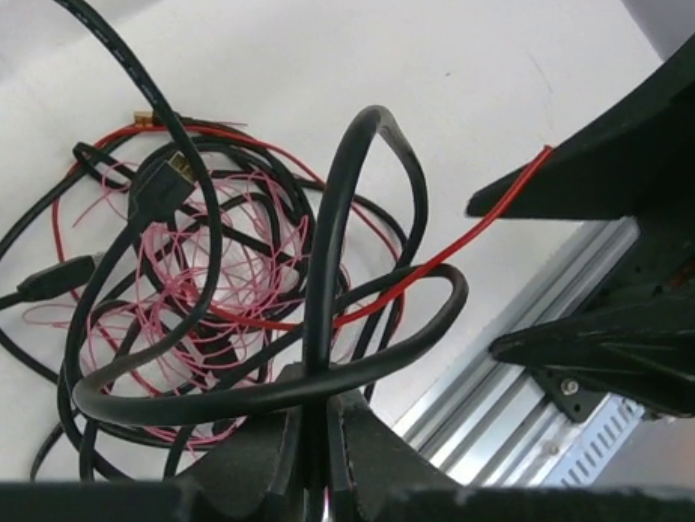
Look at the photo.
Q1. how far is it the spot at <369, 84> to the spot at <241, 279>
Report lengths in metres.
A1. I'd say 0.196 metres.

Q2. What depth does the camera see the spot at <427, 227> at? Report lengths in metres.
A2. 0.489 metres from the camera.

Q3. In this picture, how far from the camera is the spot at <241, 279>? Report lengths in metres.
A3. Depth: 0.419 metres.

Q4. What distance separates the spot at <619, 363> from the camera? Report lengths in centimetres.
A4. Estimated at 21.5 centimetres.

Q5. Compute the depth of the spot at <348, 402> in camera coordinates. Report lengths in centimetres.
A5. Close to 11.1 centimetres.

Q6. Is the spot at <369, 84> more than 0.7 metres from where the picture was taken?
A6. No.

